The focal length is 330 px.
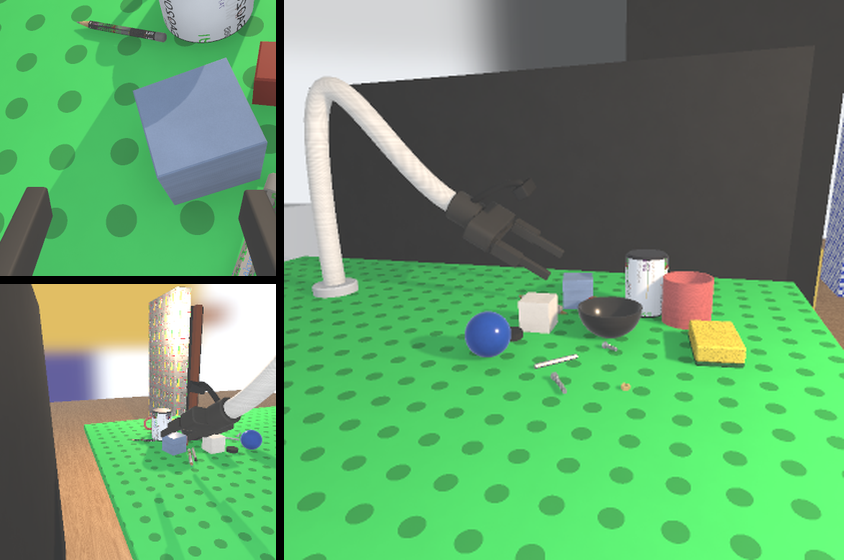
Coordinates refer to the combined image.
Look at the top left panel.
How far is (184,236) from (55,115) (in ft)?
0.471

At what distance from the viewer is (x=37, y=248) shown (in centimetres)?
12.7

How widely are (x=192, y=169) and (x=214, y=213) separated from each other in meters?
0.054

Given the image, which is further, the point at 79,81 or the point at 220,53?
the point at 79,81

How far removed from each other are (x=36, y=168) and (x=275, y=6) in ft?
0.750

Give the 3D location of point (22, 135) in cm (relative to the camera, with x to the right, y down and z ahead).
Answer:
(-9.5, -0.2, 27.0)

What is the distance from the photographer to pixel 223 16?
23.4 centimetres

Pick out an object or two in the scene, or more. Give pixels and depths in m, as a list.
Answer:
- pencil (274, 196): 0.188 m
- block (200, 132): 0.167 m

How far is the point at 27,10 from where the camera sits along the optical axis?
0.339 m

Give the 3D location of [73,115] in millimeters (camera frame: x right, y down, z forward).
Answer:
(-52, -18, 264)

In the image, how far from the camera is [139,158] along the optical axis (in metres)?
0.233

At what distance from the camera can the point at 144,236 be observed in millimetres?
208

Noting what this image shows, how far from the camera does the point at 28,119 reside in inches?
10.84

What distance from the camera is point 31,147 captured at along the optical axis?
0.262m

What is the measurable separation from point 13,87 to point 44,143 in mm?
72

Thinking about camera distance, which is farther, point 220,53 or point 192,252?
point 220,53

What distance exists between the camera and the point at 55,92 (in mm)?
281
